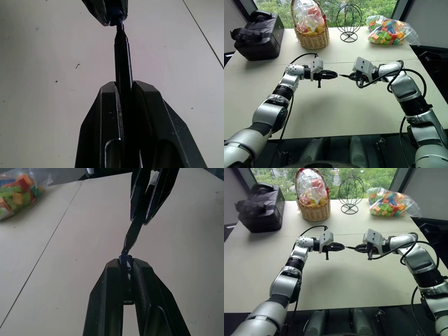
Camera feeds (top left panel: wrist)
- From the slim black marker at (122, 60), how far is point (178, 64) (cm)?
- ~15 cm.
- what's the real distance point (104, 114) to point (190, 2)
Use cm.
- ~29 cm.
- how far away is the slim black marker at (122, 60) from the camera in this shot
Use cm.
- ~10 cm.
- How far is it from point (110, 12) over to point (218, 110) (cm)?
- ~19 cm.
